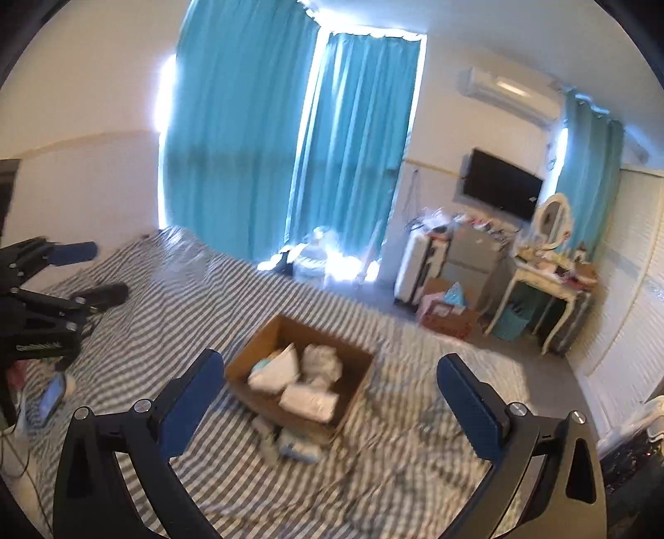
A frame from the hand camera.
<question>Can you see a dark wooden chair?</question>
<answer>No</answer>
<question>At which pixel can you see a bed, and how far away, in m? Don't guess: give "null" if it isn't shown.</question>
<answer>(x=174, y=332), 0.52 m</answer>
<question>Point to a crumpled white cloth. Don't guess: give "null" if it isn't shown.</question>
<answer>(x=322, y=361)</answer>
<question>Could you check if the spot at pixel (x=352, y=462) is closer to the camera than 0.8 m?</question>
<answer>Yes</answer>
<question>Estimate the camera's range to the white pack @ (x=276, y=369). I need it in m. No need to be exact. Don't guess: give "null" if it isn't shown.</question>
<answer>0.37</answer>
